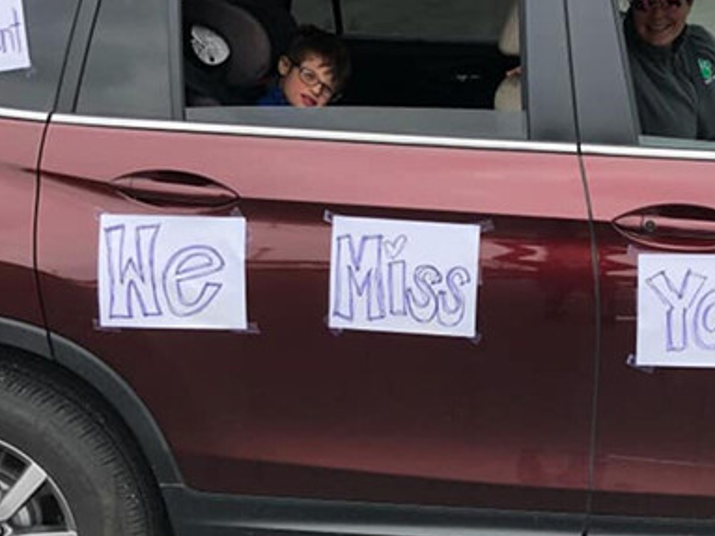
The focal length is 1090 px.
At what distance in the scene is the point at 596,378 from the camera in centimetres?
212

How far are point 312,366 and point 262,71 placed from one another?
3.17ft

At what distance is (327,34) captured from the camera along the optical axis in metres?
2.95

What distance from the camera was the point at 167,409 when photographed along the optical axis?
2.29 meters

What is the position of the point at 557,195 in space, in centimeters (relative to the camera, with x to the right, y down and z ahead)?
(38, -14, 206)

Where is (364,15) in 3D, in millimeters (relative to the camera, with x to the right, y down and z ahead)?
(29, -971, 4182)

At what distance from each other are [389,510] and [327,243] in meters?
0.60

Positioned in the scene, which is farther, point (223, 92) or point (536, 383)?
point (223, 92)

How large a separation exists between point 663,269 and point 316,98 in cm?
112

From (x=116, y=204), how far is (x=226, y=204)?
0.72 ft

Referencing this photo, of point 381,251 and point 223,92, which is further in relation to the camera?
point 223,92

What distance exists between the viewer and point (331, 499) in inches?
91.4

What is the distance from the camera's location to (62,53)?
224cm

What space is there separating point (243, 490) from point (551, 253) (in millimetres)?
831

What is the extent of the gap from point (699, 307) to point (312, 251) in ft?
2.47

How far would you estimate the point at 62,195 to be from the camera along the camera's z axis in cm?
220

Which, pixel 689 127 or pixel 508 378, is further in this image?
pixel 689 127

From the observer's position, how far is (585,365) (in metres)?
2.12

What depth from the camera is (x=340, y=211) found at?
212 centimetres

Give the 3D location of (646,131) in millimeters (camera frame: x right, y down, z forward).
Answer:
(680, -320, 2505)

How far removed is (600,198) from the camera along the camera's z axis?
205 centimetres
